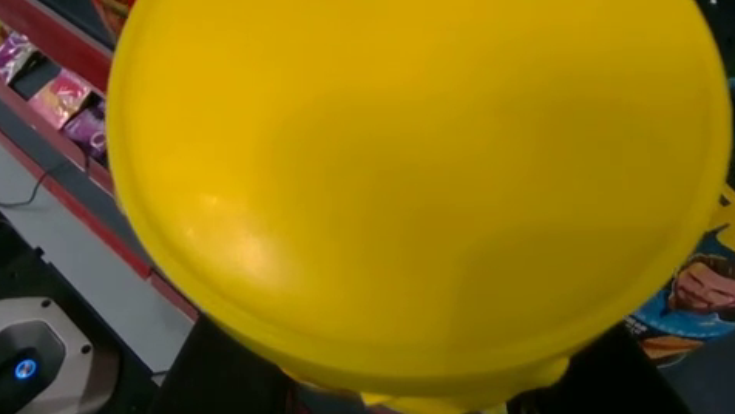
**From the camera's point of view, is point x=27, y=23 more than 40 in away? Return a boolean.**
false

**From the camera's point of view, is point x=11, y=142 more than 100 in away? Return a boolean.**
false

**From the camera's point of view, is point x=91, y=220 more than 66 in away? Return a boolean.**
false

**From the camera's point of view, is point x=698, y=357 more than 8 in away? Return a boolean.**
true

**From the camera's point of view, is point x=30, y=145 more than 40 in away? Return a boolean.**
true

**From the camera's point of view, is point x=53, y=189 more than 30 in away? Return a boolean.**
true

